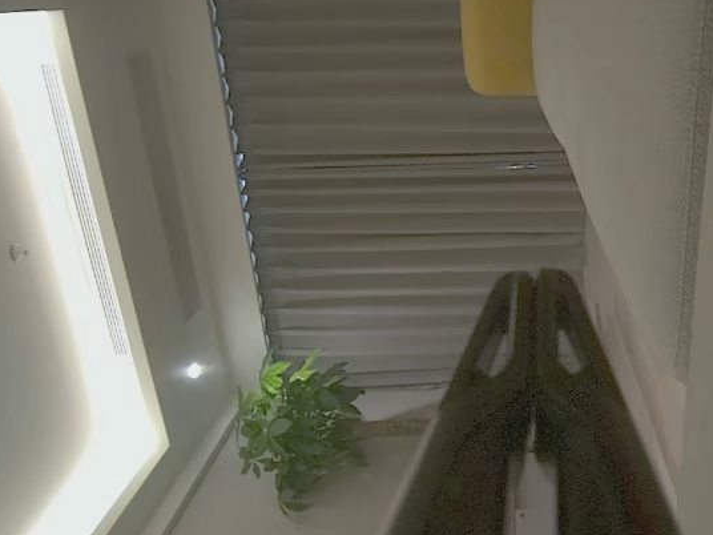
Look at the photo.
1. What's the depth to the spot at (169, 462)? A rough figure will do.
13 feet.
2. The spot at (213, 198) and the spot at (397, 99): distance? A rough figure will do.
4 feet.
3. Is the gap between the camera and the spot at (381, 234) smaller than 20 feet? True or false?
True.
4. Report the depth value at the spot at (350, 23). A rough figure will do.
12 feet.
